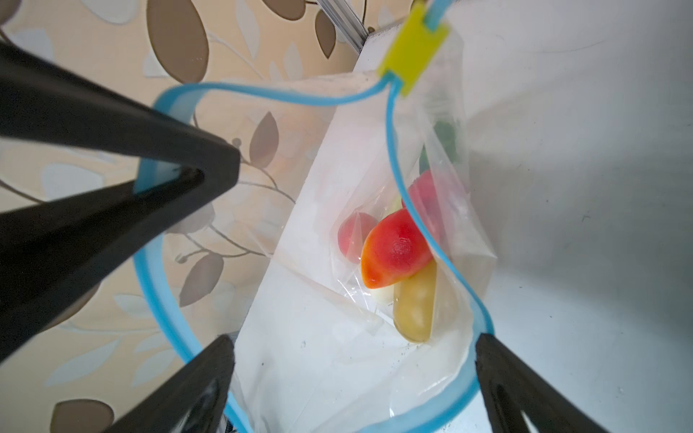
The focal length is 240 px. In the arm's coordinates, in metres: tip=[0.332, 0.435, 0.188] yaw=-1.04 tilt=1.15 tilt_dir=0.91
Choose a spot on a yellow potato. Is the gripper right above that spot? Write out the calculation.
Yellow potato: pixel (414, 303)
Where the gripper would land: (484, 357)
Gap right in the picture: about -0.032 m
Gap up in the picture: about 0.038 m
Picture right, in the arm's axes = (cos(yaw), sin(yaw)) = (cos(-1.04), sin(-1.04)) = (0.506, -0.862)
Picture up, in the arm's axes = (-sin(yaw), cos(yaw)) = (0.862, 0.506)
Move = gap right * picture right + gap up * picture up = -0.032 * (0.506, -0.862) + 0.038 * (0.862, 0.506) = (0.017, 0.047) m
Goal = tip + move = (0.332, 0.435) + (0.017, 0.047) = (0.349, 0.482) m
Distance to move = sqrt(0.017^2 + 0.047^2) = 0.050 m
Lined up (within 0.02 m)? 0.050 >= 0.02, so no
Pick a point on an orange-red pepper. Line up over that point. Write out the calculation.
Orange-red pepper: pixel (393, 249)
Where the gripper would land: (484, 357)
Gap right in the picture: about -0.027 m
Gap up in the picture: about 0.074 m
Picture right, in the arm's axes = (cos(yaw), sin(yaw)) = (cos(-1.04), sin(-1.04)) = (0.506, -0.862)
Picture up, in the arm's axes = (-sin(yaw), cos(yaw)) = (0.862, 0.506)
Move = gap right * picture right + gap up * picture up = -0.027 * (0.506, -0.862) + 0.074 * (0.862, 0.506) = (0.050, 0.061) m
Goal = tip + move = (0.332, 0.435) + (0.050, 0.061) = (0.382, 0.496) m
Distance to move = sqrt(0.050^2 + 0.061^2) = 0.079 m
Lined up before moving (within 0.02 m)? 0.079 >= 0.02, so no
